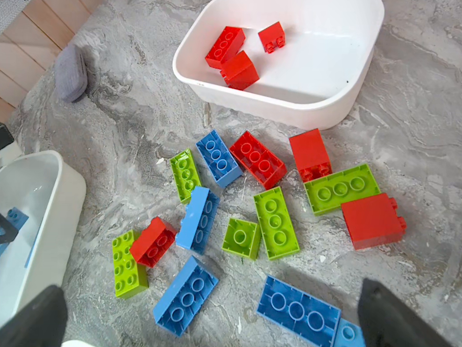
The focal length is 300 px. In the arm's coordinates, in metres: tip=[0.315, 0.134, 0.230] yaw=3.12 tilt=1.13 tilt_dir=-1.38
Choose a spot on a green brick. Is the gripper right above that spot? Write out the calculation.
Green brick: at (274, 218)
Going straight down, the gripper lands at: (307, 334)
Offset right in the image ≈ -0.017 m
Offset up in the image ≈ 0.097 m
Image right, in the arm's axes = (cos(yaw), sin(yaw)) = (cos(3.12), sin(3.12)) = (-1.000, 0.022)
Image up, in the arm's axes = (-sin(yaw), cos(yaw)) = (-0.022, -1.000)
Move = offset right * image right + offset up * image up = -0.017 * (-1.000, 0.022) + 0.097 * (-0.022, -1.000) = (0.015, -0.097) m
Goal = tip + move = (0.315, 0.134) + (0.015, -0.097) = (0.330, 0.037) m
Distance to move = sqrt(0.015^2 + (-0.097)^2) = 0.098 m
Lined up (within 0.02 m)? 0.098 >= 0.02, so no
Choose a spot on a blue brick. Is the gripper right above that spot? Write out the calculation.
Blue brick: at (179, 305)
Going straight down, the gripper lands at: (307, 334)
Offset right in the image ≈ -0.118 m
Offset up in the image ≈ 0.026 m
Image right, in the arm's axes = (cos(yaw), sin(yaw)) = (cos(3.12), sin(3.12)) = (-1.000, 0.022)
Image up, in the arm's axes = (-sin(yaw), cos(yaw)) = (-0.022, -1.000)
Move = offset right * image right + offset up * image up = -0.118 * (-1.000, 0.022) + 0.026 * (-0.022, -1.000) = (0.117, -0.029) m
Goal = tip + move = (0.315, 0.134) + (0.117, -0.029) = (0.432, 0.105) m
Distance to move = sqrt(0.117^2 + (-0.029)^2) = 0.121 m
Lined up (within 0.02 m)? 0.121 >= 0.02, so no
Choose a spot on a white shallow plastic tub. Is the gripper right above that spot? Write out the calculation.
White shallow plastic tub: at (303, 94)
Going straight down, the gripper lands at: (307, 334)
Offset right in the image ≈ 0.041 m
Offset up in the image ≈ 0.238 m
Image right, in the arm's axes = (cos(yaw), sin(yaw)) = (cos(3.12), sin(3.12)) = (-1.000, 0.022)
Image up, in the arm's axes = (-sin(yaw), cos(yaw)) = (-0.022, -1.000)
Move = offset right * image right + offset up * image up = 0.041 * (-1.000, 0.022) + 0.238 * (-0.022, -1.000) = (-0.046, -0.237) m
Goal = tip + move = (0.315, 0.134) + (-0.046, -0.237) = (0.269, -0.103) m
Distance to move = sqrt((-0.046)^2 + (-0.237)^2) = 0.241 m
Lined up (within 0.02 m)? 0.241 >= 0.02, so no
